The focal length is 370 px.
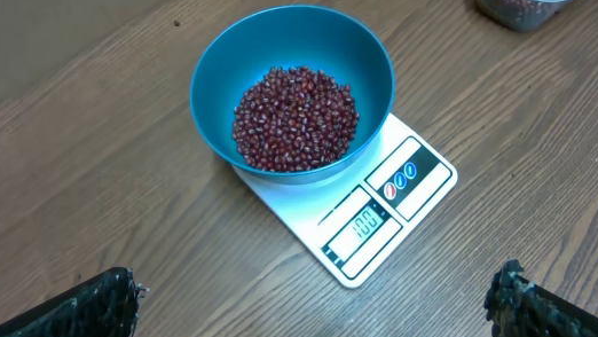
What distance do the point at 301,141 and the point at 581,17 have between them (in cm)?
38.2

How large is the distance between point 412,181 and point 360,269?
0.095 meters

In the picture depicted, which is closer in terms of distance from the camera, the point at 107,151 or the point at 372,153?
the point at 372,153

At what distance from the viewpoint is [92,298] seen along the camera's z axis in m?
0.082

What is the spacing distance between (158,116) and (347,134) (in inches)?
8.73

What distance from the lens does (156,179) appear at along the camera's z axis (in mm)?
393

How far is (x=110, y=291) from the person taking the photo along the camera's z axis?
89 mm

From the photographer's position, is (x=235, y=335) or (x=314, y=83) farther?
(x=314, y=83)

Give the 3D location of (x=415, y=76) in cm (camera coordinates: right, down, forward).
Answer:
(13.1, -10.4, 41.1)

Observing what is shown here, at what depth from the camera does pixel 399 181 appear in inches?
13.53

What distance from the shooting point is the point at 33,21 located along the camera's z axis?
16.73 inches

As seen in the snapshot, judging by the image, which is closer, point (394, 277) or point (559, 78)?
point (394, 277)

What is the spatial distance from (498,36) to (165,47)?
0.406 meters

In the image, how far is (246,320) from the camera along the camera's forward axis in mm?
327

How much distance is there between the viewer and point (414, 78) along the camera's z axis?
41.0cm

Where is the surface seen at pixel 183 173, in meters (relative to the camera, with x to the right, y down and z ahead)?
(-0.119, 0.005, 0.392)

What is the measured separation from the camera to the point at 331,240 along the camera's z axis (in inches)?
12.96

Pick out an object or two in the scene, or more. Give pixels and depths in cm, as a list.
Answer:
- bowl (293, 36): 35.7 cm
- scale (412, 174): 34.5 cm
